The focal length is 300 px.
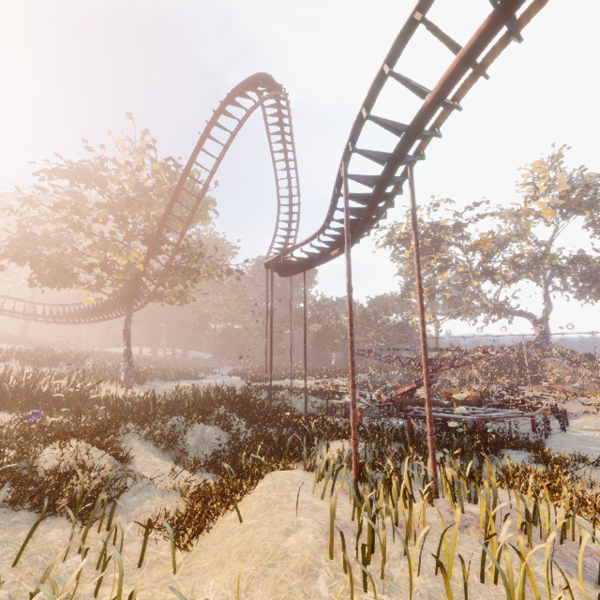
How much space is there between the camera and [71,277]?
20594 millimetres

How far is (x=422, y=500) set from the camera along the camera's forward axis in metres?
6.03

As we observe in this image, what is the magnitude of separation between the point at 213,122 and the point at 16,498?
1903 centimetres

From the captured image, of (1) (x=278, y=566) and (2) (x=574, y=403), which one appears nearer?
(1) (x=278, y=566)

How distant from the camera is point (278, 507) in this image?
23.0ft

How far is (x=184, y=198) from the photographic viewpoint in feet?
81.5

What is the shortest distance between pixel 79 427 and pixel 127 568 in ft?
18.4

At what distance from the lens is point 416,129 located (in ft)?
23.5

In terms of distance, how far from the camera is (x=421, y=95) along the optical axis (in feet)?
22.3

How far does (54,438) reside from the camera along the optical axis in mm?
9250

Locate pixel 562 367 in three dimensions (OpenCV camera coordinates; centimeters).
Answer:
(3333, 864, 3816)

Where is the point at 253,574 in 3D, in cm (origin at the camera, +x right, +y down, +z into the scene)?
(-74, 436, 477)

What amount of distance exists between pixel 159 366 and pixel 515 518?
50.6m

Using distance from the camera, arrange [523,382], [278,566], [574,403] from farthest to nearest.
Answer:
1. [523,382]
2. [574,403]
3. [278,566]

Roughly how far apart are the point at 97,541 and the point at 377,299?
7746cm

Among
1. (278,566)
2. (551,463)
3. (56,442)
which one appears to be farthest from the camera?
(551,463)

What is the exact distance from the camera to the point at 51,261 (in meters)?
19.9

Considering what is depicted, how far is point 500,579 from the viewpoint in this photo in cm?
480

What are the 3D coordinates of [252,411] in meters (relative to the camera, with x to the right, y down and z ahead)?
(-2.71, 6.36, 17.19)

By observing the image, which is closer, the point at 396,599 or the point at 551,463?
the point at 396,599

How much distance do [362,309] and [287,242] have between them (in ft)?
176

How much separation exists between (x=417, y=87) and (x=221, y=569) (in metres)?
10.4

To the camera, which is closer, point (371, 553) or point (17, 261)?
point (371, 553)
